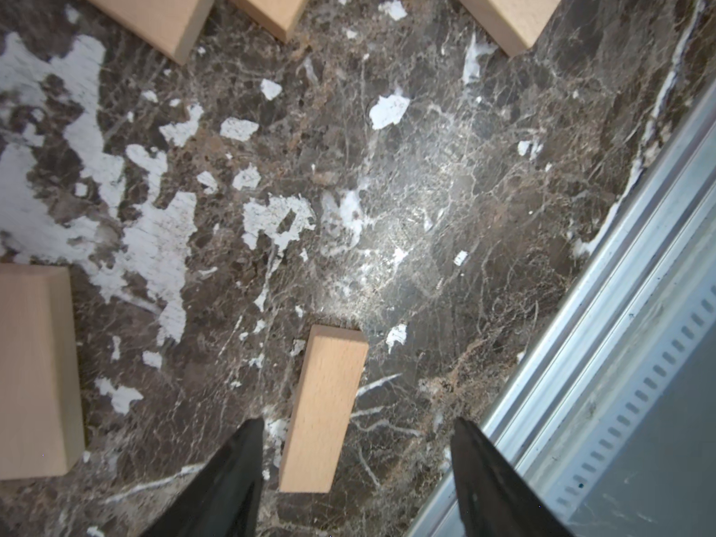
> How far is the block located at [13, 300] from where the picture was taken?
About 0.117 m.
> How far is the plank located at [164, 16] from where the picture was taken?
About 0.106 m.
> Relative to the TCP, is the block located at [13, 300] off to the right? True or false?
false
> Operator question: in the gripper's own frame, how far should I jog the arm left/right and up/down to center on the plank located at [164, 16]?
The gripper should go 0.068 m to the left and 0.113 m up.
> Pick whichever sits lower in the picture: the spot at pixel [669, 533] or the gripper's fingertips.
In the picture, the spot at pixel [669, 533] appears lower than the gripper's fingertips.
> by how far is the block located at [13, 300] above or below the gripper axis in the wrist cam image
Move 0.024 m up.
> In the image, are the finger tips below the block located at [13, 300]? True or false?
True.
